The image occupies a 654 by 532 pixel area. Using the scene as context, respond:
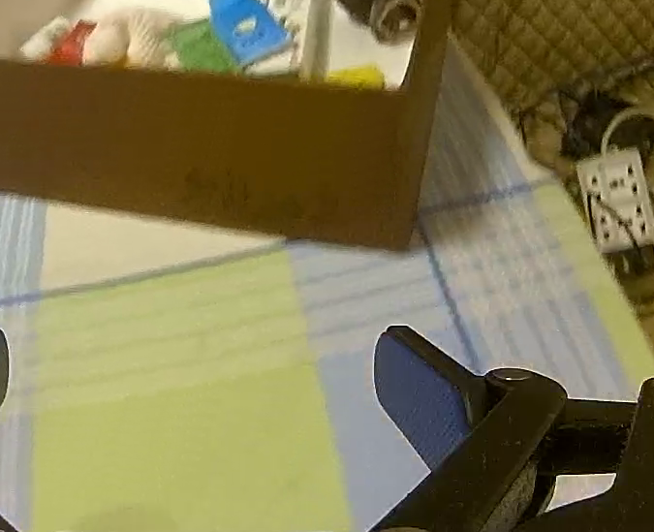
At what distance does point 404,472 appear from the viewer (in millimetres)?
324

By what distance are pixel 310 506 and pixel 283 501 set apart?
0.012 m

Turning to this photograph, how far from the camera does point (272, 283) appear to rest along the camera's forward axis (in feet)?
1.302

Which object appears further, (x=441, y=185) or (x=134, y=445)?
(x=441, y=185)

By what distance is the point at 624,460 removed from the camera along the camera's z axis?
76 millimetres

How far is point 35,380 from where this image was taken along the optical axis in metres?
0.366

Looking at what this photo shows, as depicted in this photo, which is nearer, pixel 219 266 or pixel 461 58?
pixel 219 266

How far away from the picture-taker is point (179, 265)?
40.9cm

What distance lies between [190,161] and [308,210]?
6.8 cm

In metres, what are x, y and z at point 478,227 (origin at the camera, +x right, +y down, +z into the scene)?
(0.086, -0.020, 0.408)

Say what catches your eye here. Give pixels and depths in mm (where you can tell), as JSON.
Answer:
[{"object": "blue-and-white tube", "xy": [241, 22]}, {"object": "brown cardboard box", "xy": [155, 134], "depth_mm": 366}, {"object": "pale soft toy", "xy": [131, 37], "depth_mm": 470}]

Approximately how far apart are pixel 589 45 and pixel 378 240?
1.968 feet

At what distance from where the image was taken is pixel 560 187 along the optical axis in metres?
0.421

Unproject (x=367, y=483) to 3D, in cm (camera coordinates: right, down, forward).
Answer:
(2.1, 9.9, 32.2)

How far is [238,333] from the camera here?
1.241 feet

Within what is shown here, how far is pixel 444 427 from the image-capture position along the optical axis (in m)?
0.107

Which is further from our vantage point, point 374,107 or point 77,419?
point 77,419
